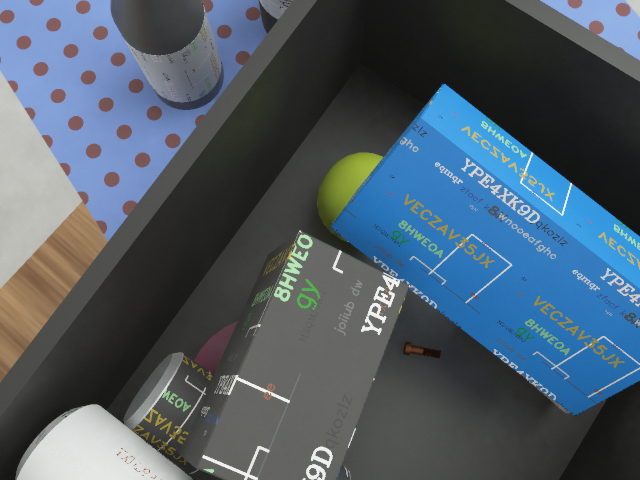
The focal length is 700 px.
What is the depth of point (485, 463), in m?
0.476
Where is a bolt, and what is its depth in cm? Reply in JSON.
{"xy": [420, 350], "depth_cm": 48.4}
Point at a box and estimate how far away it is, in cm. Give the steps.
Position in the image: (505, 251)
Edges: (463, 329), (575, 186)
Span in the image = √((575 - 463)² + (329 - 186)²) = 182 px
True span ≈ 9.8 cm
Depth = focal length · true span / span in the image = 700 · 9.8 / 182 = 37.7 cm
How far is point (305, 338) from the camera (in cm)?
34.1
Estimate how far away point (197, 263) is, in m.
0.465
